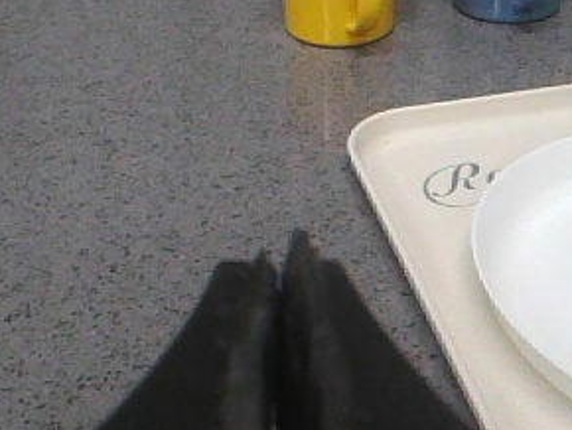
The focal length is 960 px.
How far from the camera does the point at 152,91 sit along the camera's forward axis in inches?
21.03

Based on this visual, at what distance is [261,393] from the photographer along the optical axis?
0.303 feet

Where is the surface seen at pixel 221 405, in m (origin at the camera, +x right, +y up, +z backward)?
(-0.006, -0.016, -0.086)

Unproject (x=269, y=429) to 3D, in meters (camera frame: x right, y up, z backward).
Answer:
(-0.002, -0.020, -0.096)

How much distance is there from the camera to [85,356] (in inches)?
14.15

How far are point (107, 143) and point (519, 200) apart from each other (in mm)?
206

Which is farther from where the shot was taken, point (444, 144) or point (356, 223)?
point (444, 144)

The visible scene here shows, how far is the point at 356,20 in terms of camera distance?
21.68 inches

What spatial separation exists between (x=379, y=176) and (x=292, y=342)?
34.5 cm

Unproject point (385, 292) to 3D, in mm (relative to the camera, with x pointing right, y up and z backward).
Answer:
(39, -30, -384)

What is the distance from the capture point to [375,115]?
0.471 metres

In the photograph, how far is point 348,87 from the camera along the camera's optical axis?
1.739 feet

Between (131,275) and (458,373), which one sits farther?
(131,275)

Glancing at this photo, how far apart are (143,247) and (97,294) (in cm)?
3.3

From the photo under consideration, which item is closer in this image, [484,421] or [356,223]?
[484,421]

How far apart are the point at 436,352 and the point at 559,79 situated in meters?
0.233

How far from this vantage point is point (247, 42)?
585mm

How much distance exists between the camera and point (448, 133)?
478 millimetres

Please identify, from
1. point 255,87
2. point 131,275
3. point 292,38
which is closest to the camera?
point 131,275

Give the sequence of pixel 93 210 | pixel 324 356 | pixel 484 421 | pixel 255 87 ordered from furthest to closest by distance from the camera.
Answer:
pixel 255 87, pixel 93 210, pixel 484 421, pixel 324 356

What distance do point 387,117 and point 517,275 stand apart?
0.398ft

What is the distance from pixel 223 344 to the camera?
9.9 cm
